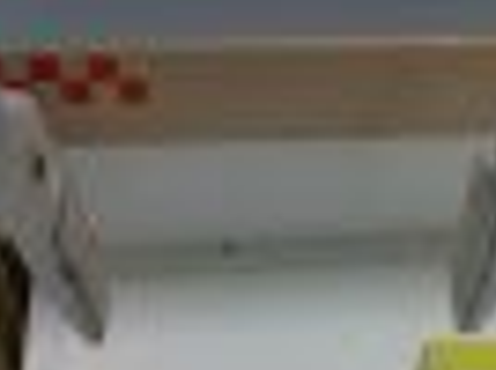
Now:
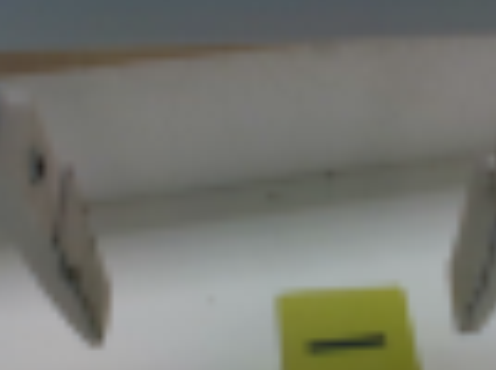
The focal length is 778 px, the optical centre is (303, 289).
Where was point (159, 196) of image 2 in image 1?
[289, 246]
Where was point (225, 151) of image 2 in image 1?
[355, 214]
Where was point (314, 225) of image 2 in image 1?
[425, 282]
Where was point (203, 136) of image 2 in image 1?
[341, 200]
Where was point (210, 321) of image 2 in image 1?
[343, 359]
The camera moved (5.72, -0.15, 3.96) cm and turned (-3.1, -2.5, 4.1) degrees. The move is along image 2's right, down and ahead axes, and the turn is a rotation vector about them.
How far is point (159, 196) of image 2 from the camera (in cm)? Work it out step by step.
Match in image 1: (289, 246)
Lens distortion: small
Corrected for the turn = (289, 246) rotated by (3.1, 2.5, -4.1) degrees = (318, 204)
Disparity in x = 318 − 159 = 159 px
Pixels from centre = 318 − 303 = 15 px
Depth = (focal length × move right − pixels from centre × move ahead) ÷ disparity = (778 × 5.72 − 15 × 3.96) ÷ 159 = (4450.16 − 59.4) ÷ 159 = 4390.76 ÷ 159 = 27.6 cm
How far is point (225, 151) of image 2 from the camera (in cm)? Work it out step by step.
Match in image 1: (355, 214)
Lens distortion: small
Corrected for the turn = (355, 214) rotated by (3.1, 2.5, -4.1) degrees = (383, 166)
Disparity in x = 383 − 225 = 158 px
Pixels from centre = 383 − 303 = 80 px
Depth = (focal length × move right − pixels from centre × move ahead) ÷ disparity = (778 × 5.72 − 80 × 3.96) ÷ 158 = (4450.16 − 316.8) ÷ 158 = 4133.36 ÷ 158 = 26.2 cm
